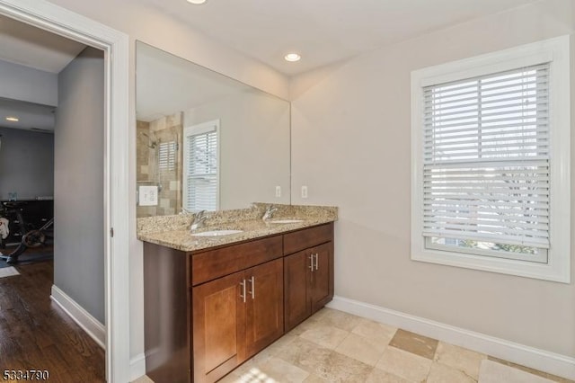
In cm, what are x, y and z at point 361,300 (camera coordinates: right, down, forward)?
(69, 102, 267)

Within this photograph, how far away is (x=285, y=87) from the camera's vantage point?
10.2ft

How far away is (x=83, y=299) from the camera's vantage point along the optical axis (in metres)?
2.54

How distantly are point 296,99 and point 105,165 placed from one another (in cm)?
198

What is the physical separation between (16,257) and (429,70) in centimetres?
631

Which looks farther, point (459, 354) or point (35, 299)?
point (35, 299)

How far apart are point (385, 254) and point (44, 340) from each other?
2871 mm

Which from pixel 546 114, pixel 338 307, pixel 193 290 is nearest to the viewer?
pixel 193 290

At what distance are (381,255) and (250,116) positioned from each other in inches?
71.3

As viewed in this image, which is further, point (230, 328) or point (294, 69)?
point (294, 69)

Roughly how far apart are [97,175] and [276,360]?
6.52ft

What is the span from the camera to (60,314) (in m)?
2.72

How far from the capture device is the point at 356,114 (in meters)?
2.66

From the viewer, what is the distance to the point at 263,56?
2641mm

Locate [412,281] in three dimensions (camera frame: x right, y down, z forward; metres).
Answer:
(1.05, 0.76, 2.39)

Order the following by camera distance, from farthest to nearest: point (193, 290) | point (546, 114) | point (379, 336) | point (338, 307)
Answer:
point (338, 307) > point (379, 336) > point (546, 114) > point (193, 290)

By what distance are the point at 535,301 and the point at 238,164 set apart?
8.22ft

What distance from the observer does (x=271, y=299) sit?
2.04 m

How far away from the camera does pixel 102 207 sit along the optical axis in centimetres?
223

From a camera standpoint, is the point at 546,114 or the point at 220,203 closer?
the point at 546,114

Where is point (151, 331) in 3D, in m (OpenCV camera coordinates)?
(-0.86, 0.88, 1.80)

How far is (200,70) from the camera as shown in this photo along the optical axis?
227 cm

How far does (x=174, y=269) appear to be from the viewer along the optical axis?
1591 mm
